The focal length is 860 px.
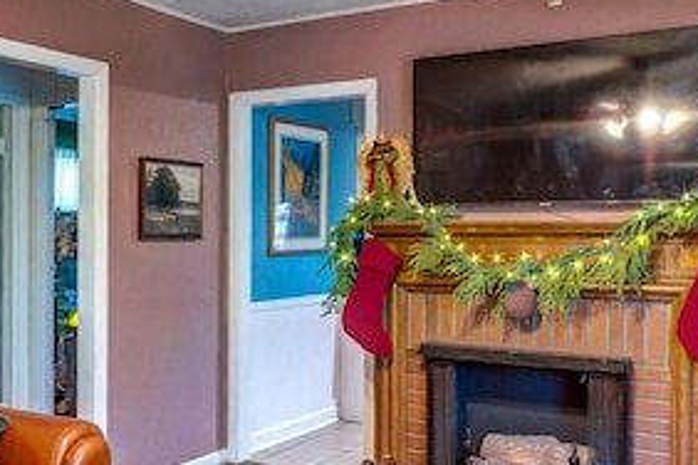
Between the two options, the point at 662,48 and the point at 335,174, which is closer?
the point at 662,48

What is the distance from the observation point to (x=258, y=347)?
16.8ft

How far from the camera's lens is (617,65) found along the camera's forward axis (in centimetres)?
384

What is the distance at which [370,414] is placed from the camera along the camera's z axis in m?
4.41

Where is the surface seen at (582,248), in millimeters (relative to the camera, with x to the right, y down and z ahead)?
(919, 59, 3656)

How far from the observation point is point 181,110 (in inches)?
175

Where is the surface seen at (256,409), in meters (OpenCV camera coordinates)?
(-0.56, 1.03, 5.06)

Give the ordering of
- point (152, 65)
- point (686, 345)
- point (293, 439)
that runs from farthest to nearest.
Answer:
point (293, 439), point (152, 65), point (686, 345)

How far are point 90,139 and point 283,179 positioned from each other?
5.70ft

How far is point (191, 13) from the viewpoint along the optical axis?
4417 millimetres

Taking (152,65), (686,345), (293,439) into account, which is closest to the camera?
(686,345)

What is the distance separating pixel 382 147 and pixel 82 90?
4.70ft

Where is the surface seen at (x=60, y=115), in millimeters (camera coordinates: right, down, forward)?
(-1610, -657, 4617)

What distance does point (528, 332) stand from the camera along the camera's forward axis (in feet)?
12.5

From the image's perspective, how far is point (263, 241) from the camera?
5.21 metres

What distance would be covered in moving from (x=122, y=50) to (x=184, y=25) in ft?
1.75

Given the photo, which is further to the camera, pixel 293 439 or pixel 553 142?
pixel 293 439

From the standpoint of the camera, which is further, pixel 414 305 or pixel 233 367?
pixel 233 367

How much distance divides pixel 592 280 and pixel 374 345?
3.22 ft

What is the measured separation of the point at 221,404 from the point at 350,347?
1378mm

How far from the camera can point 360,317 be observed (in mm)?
3988

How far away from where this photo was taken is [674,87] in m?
3.74

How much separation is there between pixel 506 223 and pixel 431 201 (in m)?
0.50
